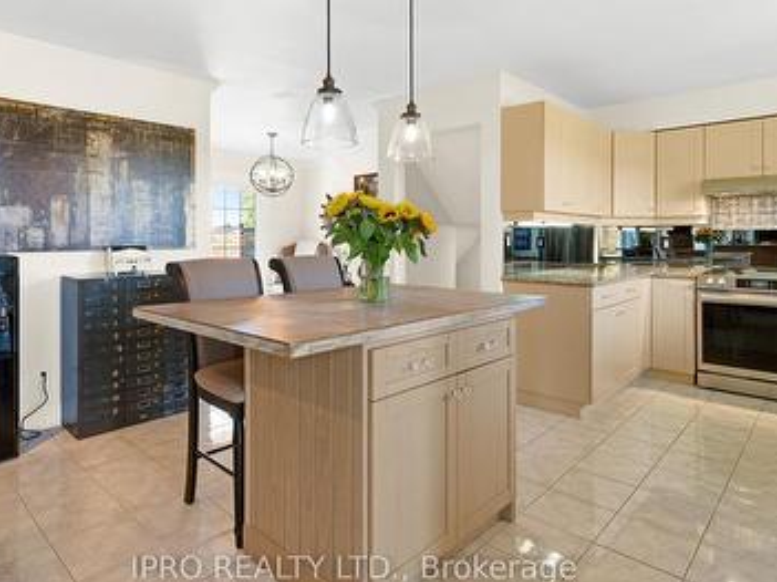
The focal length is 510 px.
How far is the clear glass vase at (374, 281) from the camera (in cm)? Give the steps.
Endpoints: (369, 262), (369, 302)
True size ≈ 16.5 cm
Size in pixels = 302 - 262 = 40 px
Depth = focal length × true size / size in pixels = 510 × 16.5 / 40 = 210.4 cm
